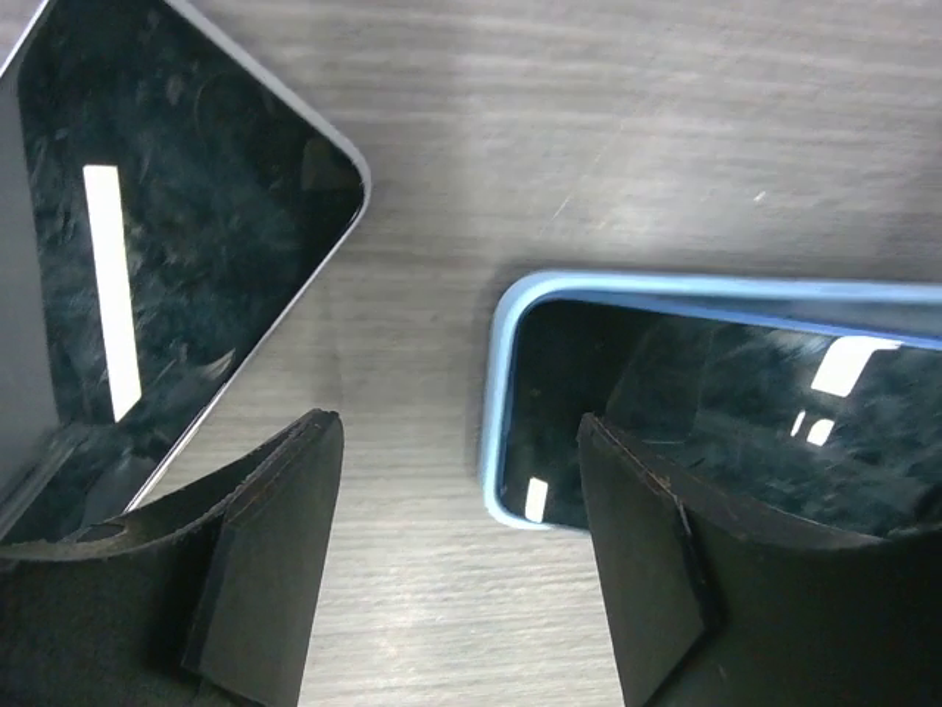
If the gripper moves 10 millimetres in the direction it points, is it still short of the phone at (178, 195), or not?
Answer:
Yes.
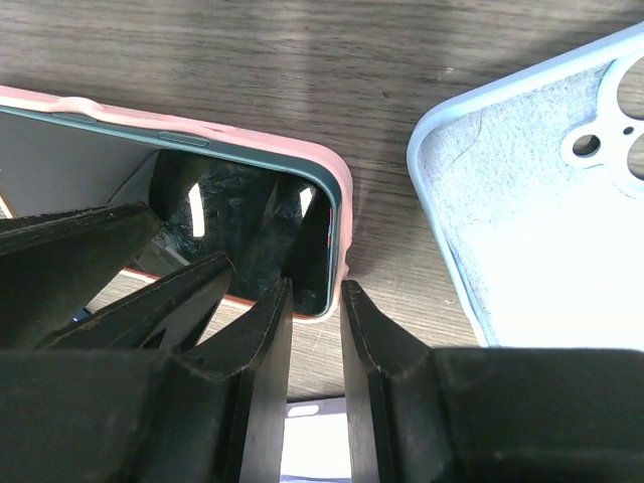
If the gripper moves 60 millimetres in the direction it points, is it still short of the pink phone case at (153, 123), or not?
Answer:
No.
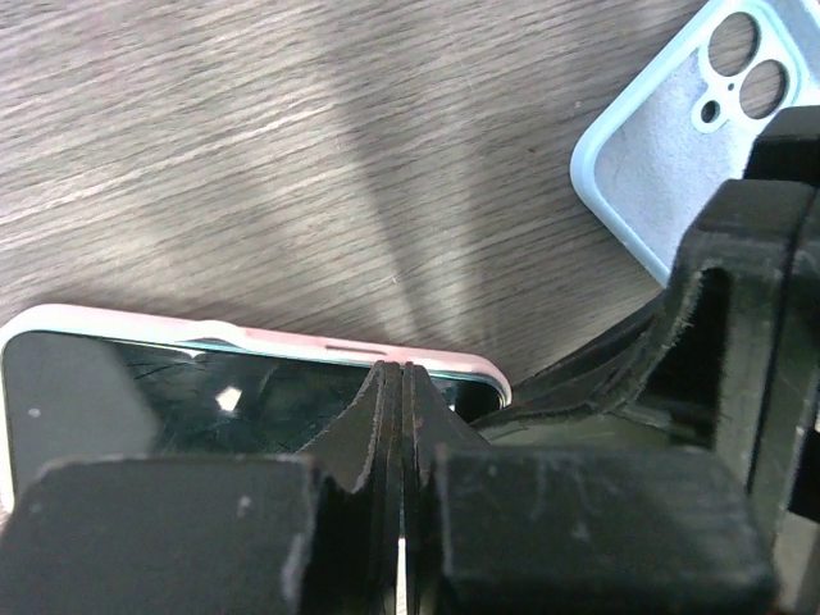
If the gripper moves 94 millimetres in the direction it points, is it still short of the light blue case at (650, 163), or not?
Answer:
No.
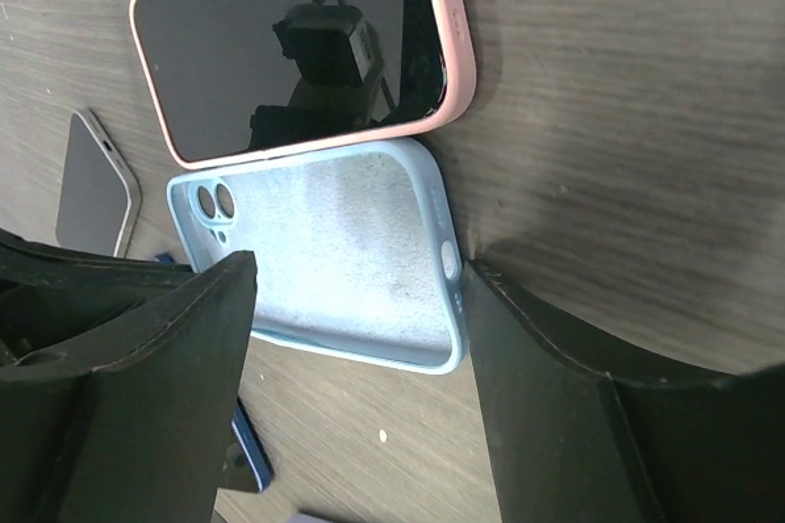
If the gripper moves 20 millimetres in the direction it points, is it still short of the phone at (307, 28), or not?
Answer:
Yes.
